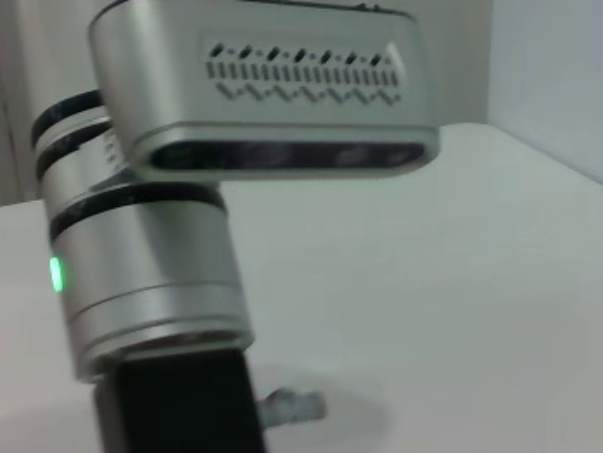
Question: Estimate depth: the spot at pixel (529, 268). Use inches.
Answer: The camera is 26 in from the spot at pixel (529, 268).

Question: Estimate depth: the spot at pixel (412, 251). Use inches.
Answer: The camera is 26 in from the spot at pixel (412, 251).

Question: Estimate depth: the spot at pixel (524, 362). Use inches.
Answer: The camera is 22 in from the spot at pixel (524, 362).

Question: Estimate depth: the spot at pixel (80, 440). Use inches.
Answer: The camera is 20 in from the spot at pixel (80, 440).

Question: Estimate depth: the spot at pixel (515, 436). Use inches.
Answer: The camera is 20 in from the spot at pixel (515, 436).

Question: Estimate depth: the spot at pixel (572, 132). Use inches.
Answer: The camera is 31 in from the spot at pixel (572, 132).

